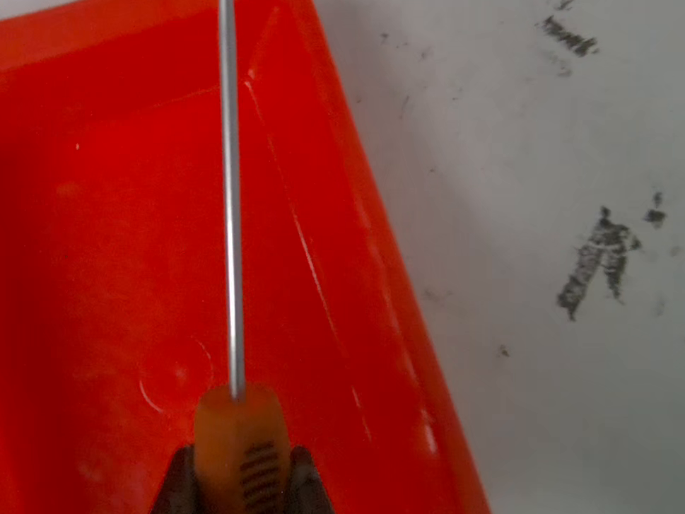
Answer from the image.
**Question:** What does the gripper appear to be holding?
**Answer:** A tool's orange handle

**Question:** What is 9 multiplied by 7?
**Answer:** Nine multiplied by seven is 63.

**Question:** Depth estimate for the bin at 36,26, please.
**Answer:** About 100 millimeters.

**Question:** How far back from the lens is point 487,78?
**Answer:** About 212 millimeters.

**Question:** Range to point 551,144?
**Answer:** About 220 millimeters.

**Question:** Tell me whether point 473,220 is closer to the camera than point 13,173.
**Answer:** No.

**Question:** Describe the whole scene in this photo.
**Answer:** A close view from above shows part of a bright red plastic tray or bin resting on a pale surface with dark, smudged marks. A tool with a thin metal shaft and an orange handle extends over the bin from the bottom edge. Dark gripper fingertips are visible on either side of the handle.

